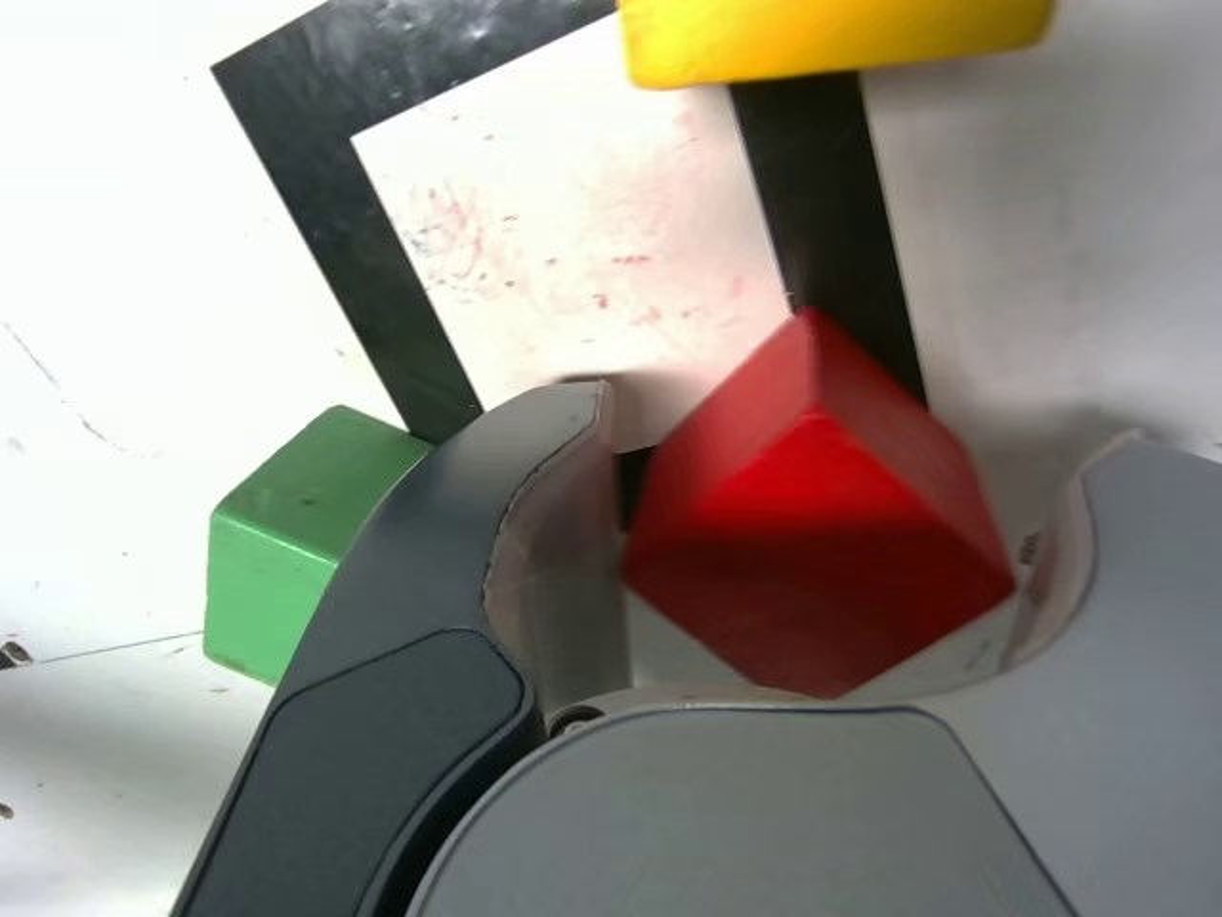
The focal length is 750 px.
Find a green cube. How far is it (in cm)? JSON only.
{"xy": [281, 533], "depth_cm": 12.3}
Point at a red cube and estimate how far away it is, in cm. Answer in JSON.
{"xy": [812, 535], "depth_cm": 10.6}
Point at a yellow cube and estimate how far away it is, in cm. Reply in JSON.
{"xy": [684, 42], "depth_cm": 7.3}
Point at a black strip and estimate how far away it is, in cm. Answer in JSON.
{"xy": [804, 125], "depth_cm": 11.2}
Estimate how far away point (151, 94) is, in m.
0.128
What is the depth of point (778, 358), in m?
0.118
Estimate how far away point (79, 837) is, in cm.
27.9
